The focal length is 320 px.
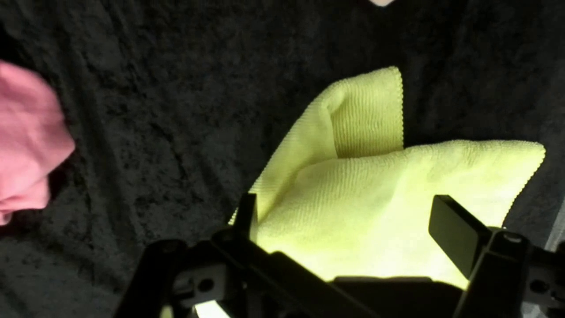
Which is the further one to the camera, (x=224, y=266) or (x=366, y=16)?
(x=366, y=16)

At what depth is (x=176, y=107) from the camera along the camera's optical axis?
0.182 meters

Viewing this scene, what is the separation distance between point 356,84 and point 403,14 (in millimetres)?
40

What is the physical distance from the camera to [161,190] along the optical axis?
20.8 centimetres

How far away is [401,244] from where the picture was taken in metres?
0.200

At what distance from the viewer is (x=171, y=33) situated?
6.43 inches

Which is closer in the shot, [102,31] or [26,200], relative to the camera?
[102,31]

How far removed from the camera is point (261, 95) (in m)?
0.180

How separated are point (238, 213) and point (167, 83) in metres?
0.088

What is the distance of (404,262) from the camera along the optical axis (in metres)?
0.208

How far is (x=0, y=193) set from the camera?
0.165 meters

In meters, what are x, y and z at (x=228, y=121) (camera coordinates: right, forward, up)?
(-0.032, 0.187, 0.023)

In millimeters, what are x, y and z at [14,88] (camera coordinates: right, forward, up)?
(-131, 157, 35)

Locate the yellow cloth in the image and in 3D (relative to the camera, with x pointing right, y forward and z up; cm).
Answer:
(371, 194), at (4.7, 17.5, -1.8)

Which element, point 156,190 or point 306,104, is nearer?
point 306,104

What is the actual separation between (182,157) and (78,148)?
0.193 ft

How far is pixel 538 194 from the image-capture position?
0.715 feet

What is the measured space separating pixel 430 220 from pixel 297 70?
10.2 centimetres
